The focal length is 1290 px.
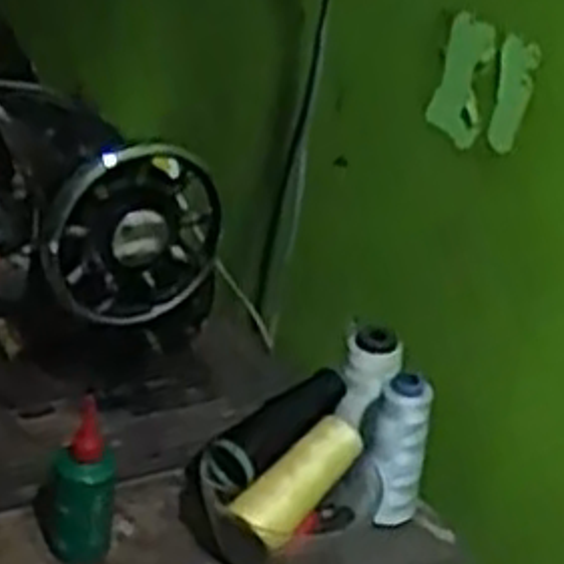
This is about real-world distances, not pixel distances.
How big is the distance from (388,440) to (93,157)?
0.278 m

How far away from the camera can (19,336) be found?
103.1 cm

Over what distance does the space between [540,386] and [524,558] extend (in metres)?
0.124

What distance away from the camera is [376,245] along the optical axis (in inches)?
42.10

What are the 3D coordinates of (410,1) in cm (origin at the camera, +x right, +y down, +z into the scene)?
(9.0, -20.0, 96.7)

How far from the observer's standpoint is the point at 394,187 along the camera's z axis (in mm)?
1053

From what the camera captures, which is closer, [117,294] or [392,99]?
[117,294]

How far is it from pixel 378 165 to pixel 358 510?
0.981 feet

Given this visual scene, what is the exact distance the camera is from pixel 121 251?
3.041 feet

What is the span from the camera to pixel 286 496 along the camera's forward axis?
2.801ft

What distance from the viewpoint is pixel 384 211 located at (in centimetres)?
106.4

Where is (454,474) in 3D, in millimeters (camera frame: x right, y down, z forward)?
(132, 149, 1007)

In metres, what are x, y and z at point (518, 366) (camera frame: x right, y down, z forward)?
(0.173, 0.063, 0.976)

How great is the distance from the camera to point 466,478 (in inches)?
39.00

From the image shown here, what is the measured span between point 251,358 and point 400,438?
0.239 m

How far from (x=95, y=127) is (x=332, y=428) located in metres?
0.287

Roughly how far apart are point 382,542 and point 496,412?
15.6cm

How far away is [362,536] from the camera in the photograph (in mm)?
889

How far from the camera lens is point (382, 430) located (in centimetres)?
89.8
